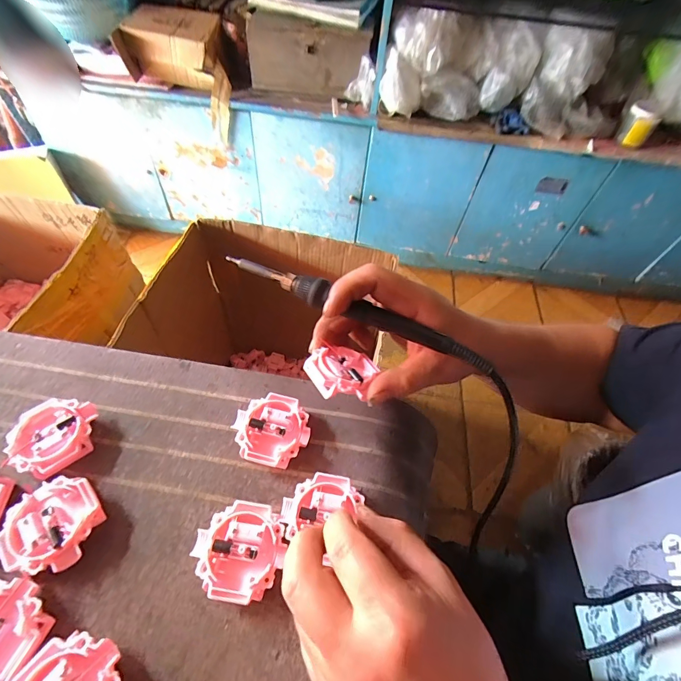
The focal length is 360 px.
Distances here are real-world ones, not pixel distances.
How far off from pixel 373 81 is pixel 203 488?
3.392 feet

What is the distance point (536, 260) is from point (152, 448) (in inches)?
53.65

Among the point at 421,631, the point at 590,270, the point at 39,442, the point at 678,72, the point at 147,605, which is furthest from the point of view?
the point at 590,270

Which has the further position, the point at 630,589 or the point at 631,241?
the point at 631,241

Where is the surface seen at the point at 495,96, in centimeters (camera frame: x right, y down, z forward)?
(41.6, -65.4, 97.0)

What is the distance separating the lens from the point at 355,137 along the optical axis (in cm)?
102.4

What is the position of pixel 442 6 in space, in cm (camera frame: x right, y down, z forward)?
(21.6, -71.2, 76.9)

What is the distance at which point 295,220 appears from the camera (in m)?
1.260

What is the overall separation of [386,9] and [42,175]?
108.5 cm

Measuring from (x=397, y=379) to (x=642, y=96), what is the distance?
1260mm

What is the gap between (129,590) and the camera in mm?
217

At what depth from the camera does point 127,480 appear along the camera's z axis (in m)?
0.253

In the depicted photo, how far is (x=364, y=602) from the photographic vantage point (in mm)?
163

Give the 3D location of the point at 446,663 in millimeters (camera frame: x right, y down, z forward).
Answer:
(46, 141, 158)

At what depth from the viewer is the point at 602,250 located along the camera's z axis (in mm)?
1231

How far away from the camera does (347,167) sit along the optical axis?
1.101m

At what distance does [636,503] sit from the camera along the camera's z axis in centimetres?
24.5

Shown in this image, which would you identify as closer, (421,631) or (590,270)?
(421,631)

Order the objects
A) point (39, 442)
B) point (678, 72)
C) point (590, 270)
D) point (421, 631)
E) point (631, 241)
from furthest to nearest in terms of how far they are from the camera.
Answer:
point (590, 270) → point (631, 241) → point (678, 72) → point (39, 442) → point (421, 631)

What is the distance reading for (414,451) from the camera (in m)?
0.302

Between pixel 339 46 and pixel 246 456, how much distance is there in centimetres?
100.6

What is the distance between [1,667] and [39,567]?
0.044 metres

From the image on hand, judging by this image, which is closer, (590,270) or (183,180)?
(183,180)
